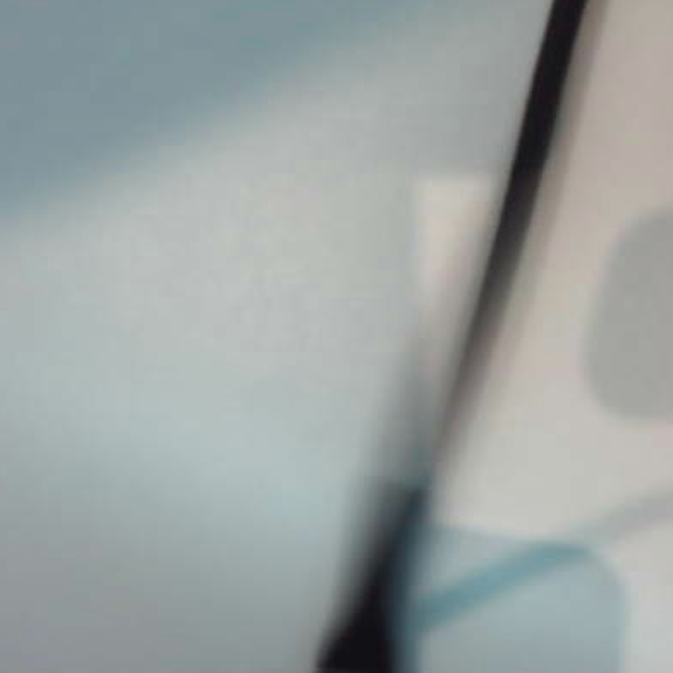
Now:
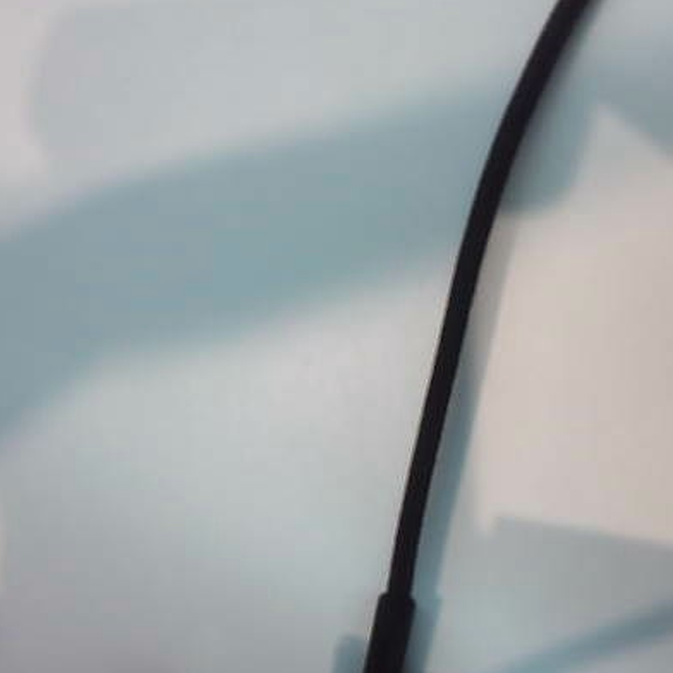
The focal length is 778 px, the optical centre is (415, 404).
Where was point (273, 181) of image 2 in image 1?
out of view
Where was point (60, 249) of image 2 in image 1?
out of view
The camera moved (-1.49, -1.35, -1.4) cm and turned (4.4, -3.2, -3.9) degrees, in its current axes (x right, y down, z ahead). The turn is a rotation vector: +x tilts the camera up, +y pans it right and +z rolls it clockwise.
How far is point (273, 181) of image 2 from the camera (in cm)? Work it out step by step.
Same point in image 1: out of view, so can't triangulate
Depth ≈ 11.9 cm
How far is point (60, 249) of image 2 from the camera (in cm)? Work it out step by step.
Same point in image 1: out of view, so can't triangulate
Depth ≈ 13.0 cm
